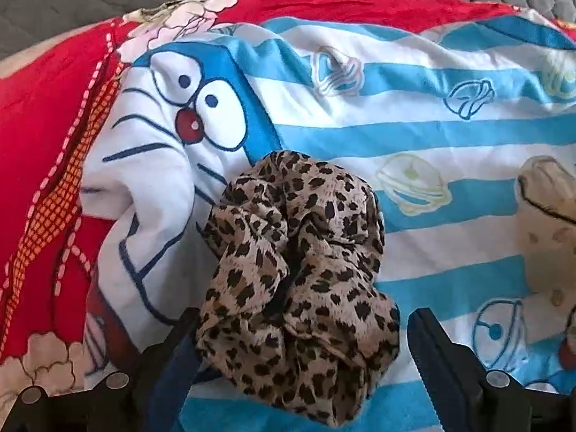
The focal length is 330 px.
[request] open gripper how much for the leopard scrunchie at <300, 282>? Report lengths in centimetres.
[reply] 6.3 centimetres
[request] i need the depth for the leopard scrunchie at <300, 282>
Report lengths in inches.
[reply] 4.5 inches
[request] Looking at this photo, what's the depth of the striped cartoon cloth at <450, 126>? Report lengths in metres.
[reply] 0.180 metres
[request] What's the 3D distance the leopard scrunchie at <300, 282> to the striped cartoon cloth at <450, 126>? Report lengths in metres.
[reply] 0.135 metres
